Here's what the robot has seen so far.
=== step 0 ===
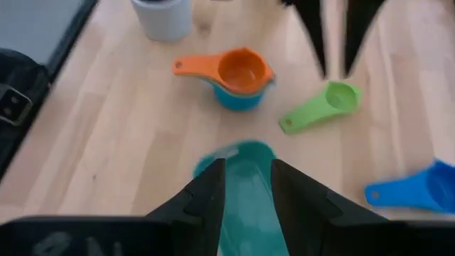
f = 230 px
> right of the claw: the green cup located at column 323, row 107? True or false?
True.
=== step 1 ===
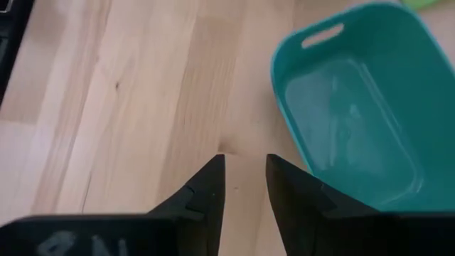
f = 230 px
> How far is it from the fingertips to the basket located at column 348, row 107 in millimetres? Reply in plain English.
It measures 133 millimeters.
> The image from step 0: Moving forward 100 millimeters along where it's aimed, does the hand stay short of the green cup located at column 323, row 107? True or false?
True.
